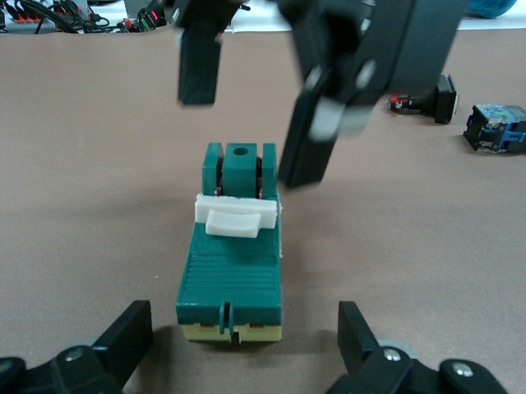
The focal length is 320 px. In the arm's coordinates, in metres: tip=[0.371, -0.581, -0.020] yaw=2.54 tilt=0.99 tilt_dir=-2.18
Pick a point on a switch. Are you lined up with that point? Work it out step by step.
Switch: pixel (232, 267)
Where the gripper would land if lowered vertically: (245, 320)
Gap right in the picture ≈ -0.003 m
Gap up in the picture ≈ 0.001 m
Picture right, in the arm's axes = (cos(yaw), sin(yaw)) = (cos(2.54), sin(2.54)) = (-0.824, 0.566)
Picture up, in the arm's axes = (-sin(yaw), cos(yaw)) = (-0.566, -0.824)
Move = gap right · picture right + gap up · picture up = -0.003 · (-0.824, 0.566) + 0.001 · (-0.566, -0.824) = (0.002, -0.003) m
Target = tip + move = (0.371, -0.581) + (0.002, -0.003) = (0.373, -0.584) m
Distance to move = √(0.002² + (-0.003)²) = 0.004 m
Lined up (within 0.02 m)? 0.004 < 0.02, so yes
